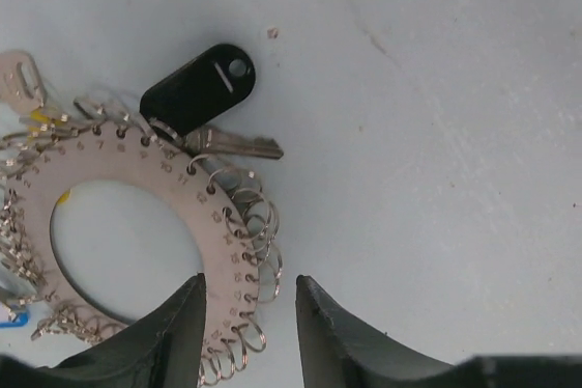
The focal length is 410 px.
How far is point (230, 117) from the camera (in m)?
0.163
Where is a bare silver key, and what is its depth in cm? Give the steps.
Position in the image: (207, 139)
Opposite edges: (184, 136), (278, 146)
Size in pixels = sqrt((278 - 184)**2 + (146 - 136)**2) = 95 px
Physical size ~ 4.0 cm
Depth = focal length * physical size / size in pixels = 410 * 4.0 / 95 = 17.3 cm
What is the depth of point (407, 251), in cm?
17.0
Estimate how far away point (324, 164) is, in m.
0.162
